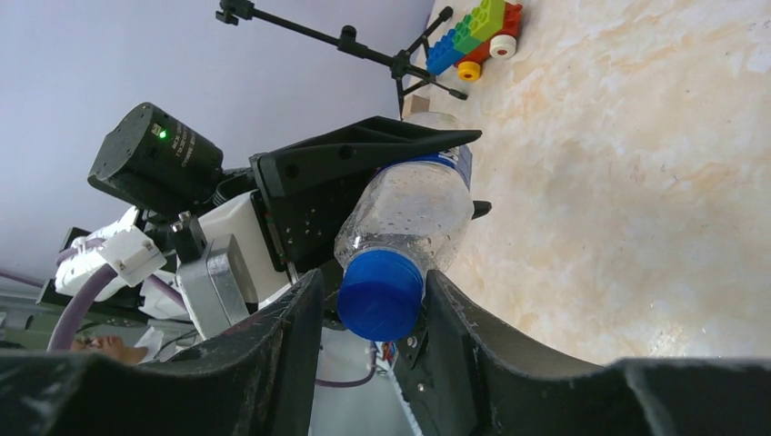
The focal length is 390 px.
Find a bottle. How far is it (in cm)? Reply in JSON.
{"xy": [403, 231], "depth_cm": 16.5}
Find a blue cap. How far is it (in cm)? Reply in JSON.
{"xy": [381, 288], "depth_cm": 13.3}
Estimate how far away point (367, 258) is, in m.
0.142
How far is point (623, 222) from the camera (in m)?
0.269
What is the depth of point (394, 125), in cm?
25.1
